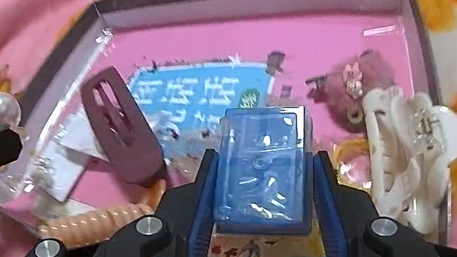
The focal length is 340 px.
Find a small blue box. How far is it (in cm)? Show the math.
Pixel: (263, 181)
Edges: (217, 171), (310, 171)
Size in the image = 310 - 217 = 93 px
Real size ≈ 3.0 cm
Depth = focal length · real size / size in the image = 340 · 3.0 / 93 = 11.0 cm
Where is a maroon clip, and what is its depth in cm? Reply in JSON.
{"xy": [121, 128], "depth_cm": 19.7}
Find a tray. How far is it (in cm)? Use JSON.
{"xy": [201, 50], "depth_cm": 27.9}
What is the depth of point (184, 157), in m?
0.18
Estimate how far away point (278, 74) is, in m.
0.24
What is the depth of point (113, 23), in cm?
33.2
